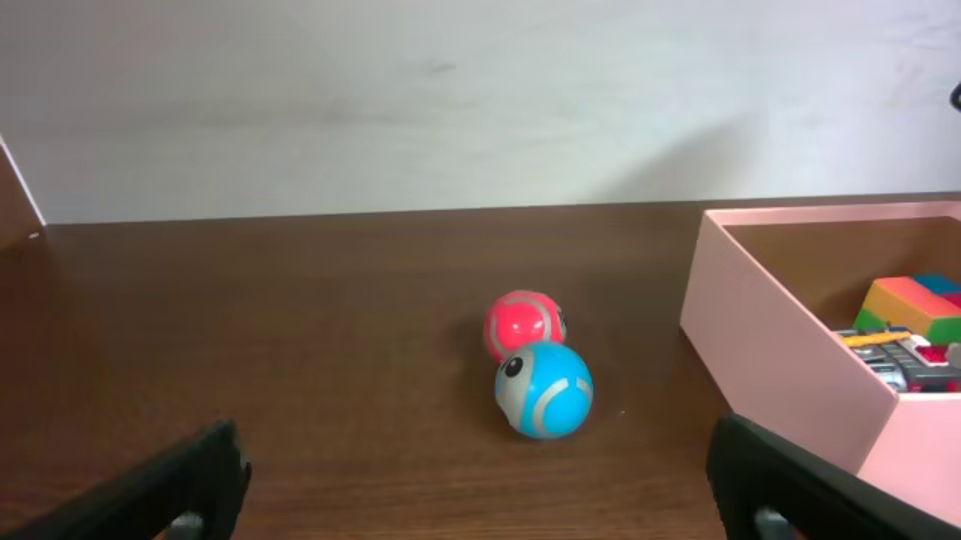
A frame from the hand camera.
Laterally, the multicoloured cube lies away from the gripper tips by 11.8 in right.
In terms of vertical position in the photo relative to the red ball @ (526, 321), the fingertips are further down.
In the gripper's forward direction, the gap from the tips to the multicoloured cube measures 8.6 in.
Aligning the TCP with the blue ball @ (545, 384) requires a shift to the right.
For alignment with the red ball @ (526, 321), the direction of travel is right.
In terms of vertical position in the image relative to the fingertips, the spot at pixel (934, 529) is further down.
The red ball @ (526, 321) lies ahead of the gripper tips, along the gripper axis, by 8.2 in.
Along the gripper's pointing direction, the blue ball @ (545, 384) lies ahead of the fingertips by 5.8 in.
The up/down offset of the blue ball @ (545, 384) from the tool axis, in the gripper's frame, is 4.2 in down.
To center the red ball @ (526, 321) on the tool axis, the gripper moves 1.2 in right and 4.1 in down.
